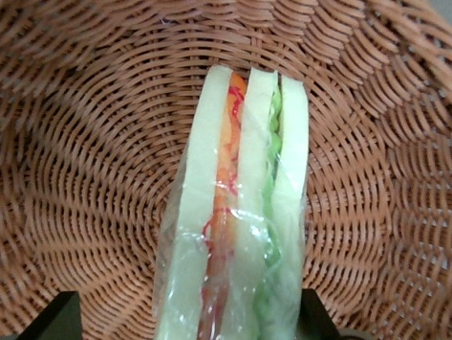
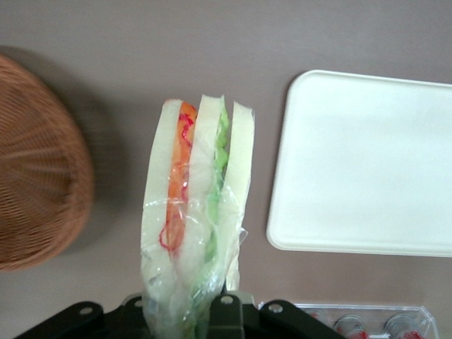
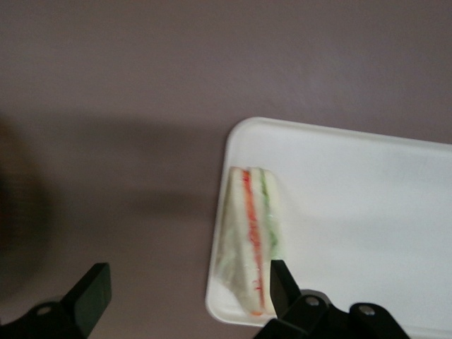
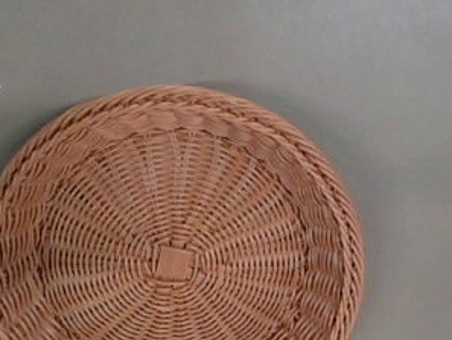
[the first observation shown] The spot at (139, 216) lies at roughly 21.6 cm from the camera.
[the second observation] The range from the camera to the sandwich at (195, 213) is 12.4 cm.
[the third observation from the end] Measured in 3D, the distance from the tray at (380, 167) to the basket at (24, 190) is 50.0 cm.
